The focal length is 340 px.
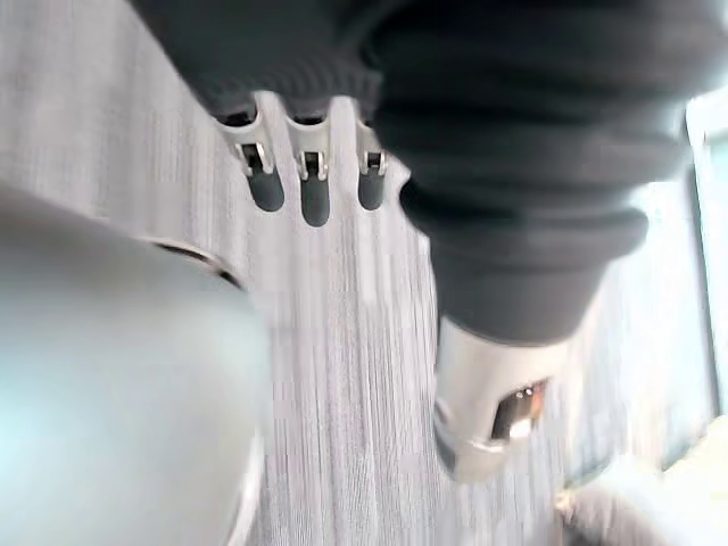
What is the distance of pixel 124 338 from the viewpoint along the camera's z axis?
142mm

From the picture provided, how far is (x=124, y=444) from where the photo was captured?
129mm

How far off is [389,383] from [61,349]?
0.722 meters

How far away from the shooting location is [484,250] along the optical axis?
0.059 meters

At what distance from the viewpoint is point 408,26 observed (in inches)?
1.94

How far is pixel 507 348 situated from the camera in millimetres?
73

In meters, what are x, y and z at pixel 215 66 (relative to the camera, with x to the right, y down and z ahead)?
(-0.029, -0.039, 0.064)

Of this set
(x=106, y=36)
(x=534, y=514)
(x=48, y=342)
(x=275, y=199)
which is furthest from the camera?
(x=534, y=514)

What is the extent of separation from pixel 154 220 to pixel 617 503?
1.387 m

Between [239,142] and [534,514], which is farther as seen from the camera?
[534,514]

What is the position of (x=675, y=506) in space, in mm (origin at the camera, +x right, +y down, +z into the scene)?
(895, 670, 1014)

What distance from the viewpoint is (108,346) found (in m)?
0.135

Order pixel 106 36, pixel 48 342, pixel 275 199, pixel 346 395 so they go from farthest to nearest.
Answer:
pixel 346 395
pixel 106 36
pixel 275 199
pixel 48 342

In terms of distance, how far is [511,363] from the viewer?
76mm

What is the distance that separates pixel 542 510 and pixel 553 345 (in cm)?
124.0

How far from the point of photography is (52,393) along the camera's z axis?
11.6cm

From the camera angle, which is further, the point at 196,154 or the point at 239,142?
the point at 196,154

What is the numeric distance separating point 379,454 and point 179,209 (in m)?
0.630

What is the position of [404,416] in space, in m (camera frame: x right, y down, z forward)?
(0.072, 0.317, 0.808)

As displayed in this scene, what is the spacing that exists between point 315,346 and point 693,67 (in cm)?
70.1

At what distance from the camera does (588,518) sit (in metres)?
1.017

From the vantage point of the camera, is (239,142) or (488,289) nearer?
(488,289)

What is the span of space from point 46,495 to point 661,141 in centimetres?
18.0
